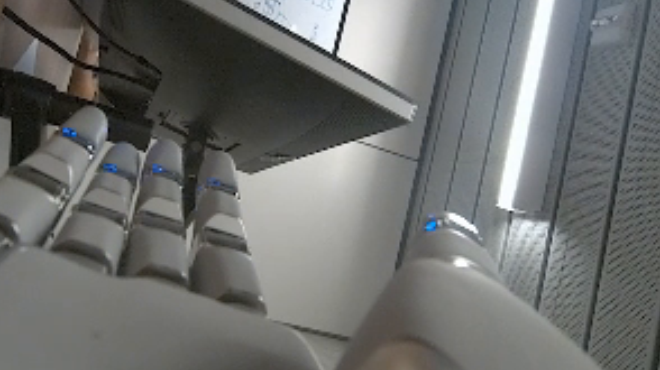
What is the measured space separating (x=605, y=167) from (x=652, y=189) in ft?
0.545

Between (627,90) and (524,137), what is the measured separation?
325 mm

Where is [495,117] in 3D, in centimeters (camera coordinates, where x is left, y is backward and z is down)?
(-68.6, -224.0, -27.2)

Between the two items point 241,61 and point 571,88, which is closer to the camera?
point 241,61

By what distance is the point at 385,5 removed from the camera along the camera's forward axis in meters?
2.650

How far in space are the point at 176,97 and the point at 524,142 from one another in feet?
4.877

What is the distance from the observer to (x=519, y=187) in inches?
73.64

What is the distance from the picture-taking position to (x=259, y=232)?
2336mm

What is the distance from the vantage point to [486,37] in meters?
2.446

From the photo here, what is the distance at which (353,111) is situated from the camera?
60.0cm

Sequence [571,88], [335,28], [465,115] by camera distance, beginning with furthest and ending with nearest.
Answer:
[465,115], [335,28], [571,88]

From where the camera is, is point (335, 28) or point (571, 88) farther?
point (335, 28)

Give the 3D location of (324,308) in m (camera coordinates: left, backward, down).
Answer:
(0.044, -2.454, 0.547)

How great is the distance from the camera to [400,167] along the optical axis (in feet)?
8.514

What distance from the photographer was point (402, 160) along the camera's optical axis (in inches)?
102.34

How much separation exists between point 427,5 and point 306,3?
2.996 feet

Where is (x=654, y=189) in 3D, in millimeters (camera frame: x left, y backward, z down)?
(-899, -1558, 6)

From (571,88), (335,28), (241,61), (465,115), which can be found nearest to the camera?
(241,61)

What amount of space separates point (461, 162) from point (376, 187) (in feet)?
1.390

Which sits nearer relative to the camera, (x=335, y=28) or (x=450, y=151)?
(x=335, y=28)

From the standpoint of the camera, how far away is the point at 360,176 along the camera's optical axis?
2518mm

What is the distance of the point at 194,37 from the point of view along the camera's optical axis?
21.04 inches

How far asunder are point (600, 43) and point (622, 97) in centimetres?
23.4
